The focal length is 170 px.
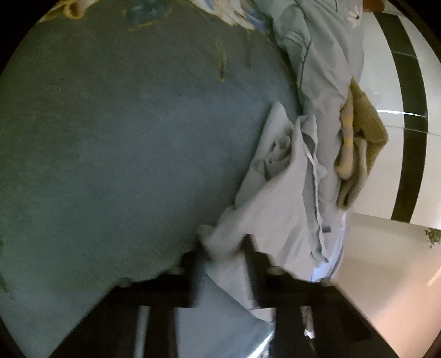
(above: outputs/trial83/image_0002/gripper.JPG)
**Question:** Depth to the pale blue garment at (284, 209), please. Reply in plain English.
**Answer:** Estimated at 15.7 cm.

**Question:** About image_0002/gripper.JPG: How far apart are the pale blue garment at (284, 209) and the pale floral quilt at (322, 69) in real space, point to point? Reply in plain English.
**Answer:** Just about 20.5 cm.

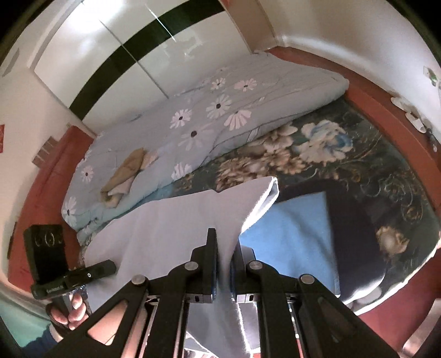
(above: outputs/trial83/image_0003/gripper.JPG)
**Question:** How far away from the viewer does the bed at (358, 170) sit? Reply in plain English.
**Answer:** 35.8 cm, roughly.

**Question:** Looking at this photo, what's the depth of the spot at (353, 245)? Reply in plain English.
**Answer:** It's about 28.2 cm away.

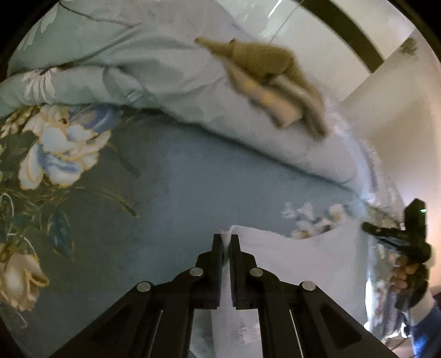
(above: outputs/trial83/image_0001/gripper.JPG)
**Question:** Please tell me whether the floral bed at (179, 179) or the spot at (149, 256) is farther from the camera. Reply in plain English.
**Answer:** The floral bed at (179, 179), it's more distant.

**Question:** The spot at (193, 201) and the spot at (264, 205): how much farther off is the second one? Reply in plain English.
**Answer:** My estimate is 4.1 cm.

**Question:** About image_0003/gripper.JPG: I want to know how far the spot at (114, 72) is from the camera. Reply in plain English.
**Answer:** 114.3 cm or so.

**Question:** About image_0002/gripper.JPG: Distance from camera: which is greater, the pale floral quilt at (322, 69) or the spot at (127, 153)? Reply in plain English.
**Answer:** the pale floral quilt at (322, 69)

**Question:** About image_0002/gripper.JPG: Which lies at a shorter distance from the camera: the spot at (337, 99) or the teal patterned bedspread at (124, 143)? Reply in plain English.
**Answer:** The teal patterned bedspread at (124, 143) is closer.

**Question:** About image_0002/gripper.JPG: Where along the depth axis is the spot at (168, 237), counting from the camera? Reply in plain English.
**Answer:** 10.7 cm or so.

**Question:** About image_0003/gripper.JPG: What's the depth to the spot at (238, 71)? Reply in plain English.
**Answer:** The spot at (238, 71) sits about 100.6 cm away.

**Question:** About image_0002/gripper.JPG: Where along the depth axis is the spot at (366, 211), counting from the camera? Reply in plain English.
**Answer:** Around 142.5 cm.

